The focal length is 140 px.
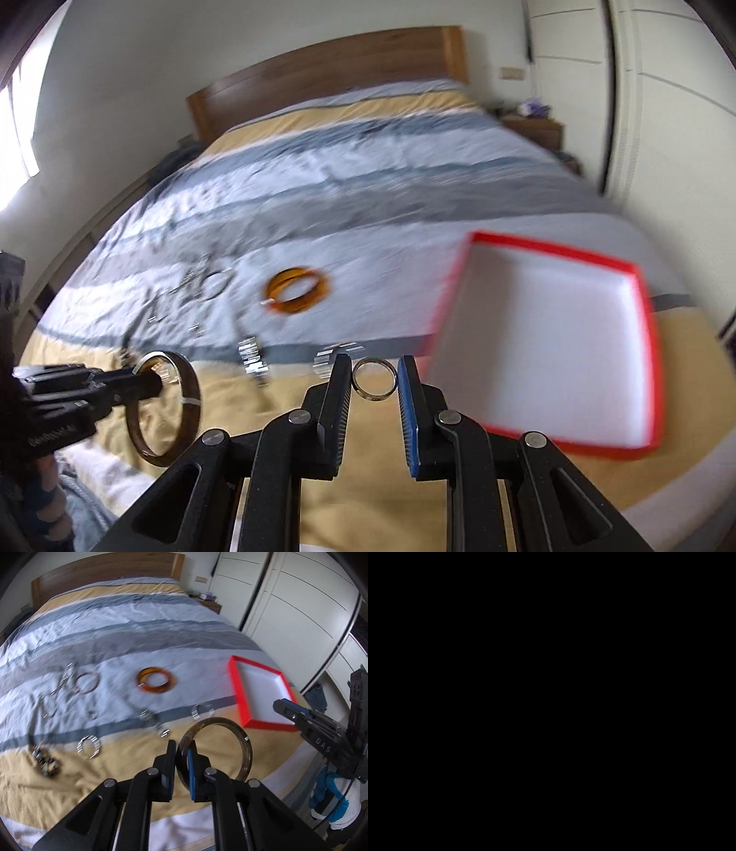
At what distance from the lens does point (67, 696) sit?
0.757 ft

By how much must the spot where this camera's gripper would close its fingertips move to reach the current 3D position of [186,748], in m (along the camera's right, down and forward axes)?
(0.004, -0.004, -0.027)

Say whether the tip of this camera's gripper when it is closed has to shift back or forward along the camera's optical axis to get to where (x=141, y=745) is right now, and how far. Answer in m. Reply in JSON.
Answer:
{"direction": "forward", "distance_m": 0.084}

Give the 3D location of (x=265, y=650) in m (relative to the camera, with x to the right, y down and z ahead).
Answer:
(0.788, -0.528, 1.092)

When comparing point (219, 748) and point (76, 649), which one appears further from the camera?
point (76, 649)

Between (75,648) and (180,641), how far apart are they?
339 mm

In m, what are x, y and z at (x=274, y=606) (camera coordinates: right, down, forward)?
(0.819, -0.883, 0.808)

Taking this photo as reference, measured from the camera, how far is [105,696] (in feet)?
0.822

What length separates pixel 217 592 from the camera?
1.351 m

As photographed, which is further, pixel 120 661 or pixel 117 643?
pixel 117 643

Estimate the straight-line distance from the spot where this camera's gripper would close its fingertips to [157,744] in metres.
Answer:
0.103

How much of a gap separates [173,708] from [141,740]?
0.085 m

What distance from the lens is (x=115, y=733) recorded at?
0.711 feet

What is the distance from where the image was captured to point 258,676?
0.385m

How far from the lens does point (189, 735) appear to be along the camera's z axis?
0.386 ft

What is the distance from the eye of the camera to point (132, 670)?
298mm

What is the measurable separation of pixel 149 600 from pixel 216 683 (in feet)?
2.639

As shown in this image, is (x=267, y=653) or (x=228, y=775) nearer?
(x=228, y=775)

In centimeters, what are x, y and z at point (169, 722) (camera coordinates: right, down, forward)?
(-2.2, 2.8, 24.9)

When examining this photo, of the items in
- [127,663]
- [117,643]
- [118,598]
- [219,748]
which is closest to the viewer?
[219,748]

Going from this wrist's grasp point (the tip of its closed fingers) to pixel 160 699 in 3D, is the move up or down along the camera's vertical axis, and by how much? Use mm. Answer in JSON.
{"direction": "up", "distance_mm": 49}

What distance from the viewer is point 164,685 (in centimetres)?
29.1

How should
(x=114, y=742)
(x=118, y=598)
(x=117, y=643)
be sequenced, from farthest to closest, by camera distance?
(x=118, y=598), (x=117, y=643), (x=114, y=742)

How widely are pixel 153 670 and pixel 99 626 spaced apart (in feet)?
1.223

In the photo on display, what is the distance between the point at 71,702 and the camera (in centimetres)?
22.6

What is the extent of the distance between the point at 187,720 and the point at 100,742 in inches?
6.23

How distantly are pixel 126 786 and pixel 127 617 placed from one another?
2.077ft
